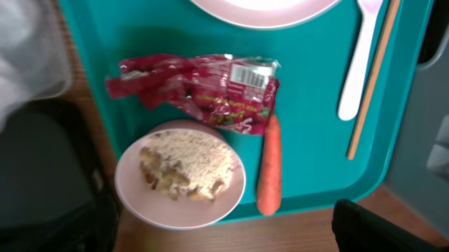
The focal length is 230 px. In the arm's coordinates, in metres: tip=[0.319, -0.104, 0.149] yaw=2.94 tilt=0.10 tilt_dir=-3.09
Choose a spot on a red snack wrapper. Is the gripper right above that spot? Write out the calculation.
Red snack wrapper: pixel (220, 86)
Spot straight below the gripper: (211, 104)
Offset right in the image ≈ 0.009 m
Offset up in the image ≈ 0.017 m
Image right, in the arm's axes = (cos(yaw), sin(yaw)) = (cos(2.94), sin(2.94)) = (-0.980, 0.200)
Image up, in the arm's axes = (-sin(yaw), cos(yaw)) = (-0.200, -0.980)
Move = offset right × image right + offset up × image up = 0.009 × (-0.980, 0.200) + 0.017 × (-0.200, -0.980) = (-0.012, -0.015) m
Goal = tip + move = (0.319, -0.104) + (-0.012, -0.015) = (0.307, -0.119) m
Distance to move = √((-0.012)² + (-0.015)²) = 0.019 m
Lined up (within 0.02 m)? 0.019 < 0.02, so yes
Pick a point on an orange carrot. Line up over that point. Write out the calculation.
Orange carrot: pixel (270, 178)
Spot straight below the gripper: (211, 104)
Offset right in the image ≈ 0.065 m
Offset up in the image ≈ -0.087 m
Image right, in the arm's axes = (cos(yaw), sin(yaw)) = (cos(2.94), sin(2.94)) = (-0.980, 0.200)
Image up, in the arm's axes = (-sin(yaw), cos(yaw)) = (-0.200, -0.980)
Move = offset right × image right + offset up × image up = 0.065 × (-0.980, 0.200) + (-0.087) × (-0.200, -0.980) = (-0.046, 0.098) m
Goal = tip + move = (0.319, -0.104) + (-0.046, 0.098) = (0.273, -0.006) m
Distance to move = √((-0.046)² + 0.098²) = 0.108 m
Lined up already (within 0.02 m)? 0.108 ≥ 0.02, so no
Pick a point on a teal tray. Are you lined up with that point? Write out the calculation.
Teal tray: pixel (122, 29)
Spot straight below the gripper: (211, 104)
Offset right in the image ≈ -0.074 m
Offset up in the image ≈ 0.064 m
Image right, in the arm's axes = (cos(yaw), sin(yaw)) = (cos(2.94), sin(2.94)) = (-0.980, 0.200)
Image up, in the arm's axes = (-sin(yaw), cos(yaw)) = (-0.200, -0.980)
Move = offset right × image right + offset up × image up = -0.074 × (-0.980, 0.200) + 0.064 × (-0.200, -0.980) = (0.060, -0.078) m
Goal = tip + move = (0.319, -0.104) + (0.060, -0.078) = (0.379, -0.182) m
Distance to move = √(0.060² + (-0.078)²) = 0.098 m
Lined up (within 0.02 m)? 0.098 ≥ 0.02, so no
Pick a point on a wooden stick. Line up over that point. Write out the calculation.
Wooden stick: pixel (389, 24)
Spot straight below the gripper: (211, 104)
Offset right in the image ≈ 0.163 m
Offset up in the image ≈ 0.072 m
Image right, in the arm's axes = (cos(yaw), sin(yaw)) = (cos(2.94), sin(2.94)) = (-0.980, 0.200)
Image up, in the arm's axes = (-sin(yaw), cos(yaw)) = (-0.200, -0.980)
Move = offset right × image right + offset up × image up = 0.163 × (-0.980, 0.200) + 0.072 × (-0.200, -0.980) = (-0.174, -0.038) m
Goal = tip + move = (0.319, -0.104) + (-0.174, -0.038) = (0.145, -0.142) m
Distance to move = √((-0.174)² + (-0.038)²) = 0.178 m
Lined up already (within 0.02 m)? 0.178 ≥ 0.02, so no
